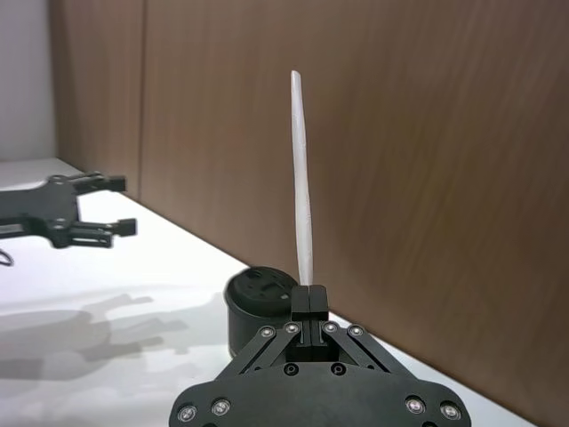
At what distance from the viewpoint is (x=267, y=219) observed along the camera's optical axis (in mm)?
576

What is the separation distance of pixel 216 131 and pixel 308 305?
48.8cm

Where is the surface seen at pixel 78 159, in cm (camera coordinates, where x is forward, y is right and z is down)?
(88.5, -52.9, -13.8)

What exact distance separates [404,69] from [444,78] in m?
0.045

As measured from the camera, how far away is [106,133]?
0.783m

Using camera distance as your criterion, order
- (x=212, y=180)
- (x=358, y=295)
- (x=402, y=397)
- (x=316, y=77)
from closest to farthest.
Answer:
1. (x=402, y=397)
2. (x=316, y=77)
3. (x=358, y=295)
4. (x=212, y=180)

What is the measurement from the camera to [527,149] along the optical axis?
35.2cm

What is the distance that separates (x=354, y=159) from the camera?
46.3 centimetres

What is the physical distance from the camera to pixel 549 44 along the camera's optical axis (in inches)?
12.71

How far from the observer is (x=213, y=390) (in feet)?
0.354

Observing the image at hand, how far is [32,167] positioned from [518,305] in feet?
3.355

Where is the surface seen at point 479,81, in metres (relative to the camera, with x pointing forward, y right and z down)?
(0.361, 0.202, -0.138)

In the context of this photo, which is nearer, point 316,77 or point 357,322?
point 316,77

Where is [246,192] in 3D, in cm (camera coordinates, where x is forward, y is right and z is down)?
(58.8, -6.6, -3.5)

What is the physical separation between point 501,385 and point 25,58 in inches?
42.95

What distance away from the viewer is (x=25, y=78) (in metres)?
0.805

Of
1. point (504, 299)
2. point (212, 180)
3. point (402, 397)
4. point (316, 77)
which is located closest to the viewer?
point (402, 397)

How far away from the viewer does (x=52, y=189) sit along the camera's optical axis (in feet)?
1.178

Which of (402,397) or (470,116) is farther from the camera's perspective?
(470,116)

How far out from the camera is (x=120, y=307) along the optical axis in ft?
1.528

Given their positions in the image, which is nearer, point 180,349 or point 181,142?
point 180,349

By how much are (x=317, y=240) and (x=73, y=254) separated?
392 mm

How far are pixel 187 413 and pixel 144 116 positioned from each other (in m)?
0.687
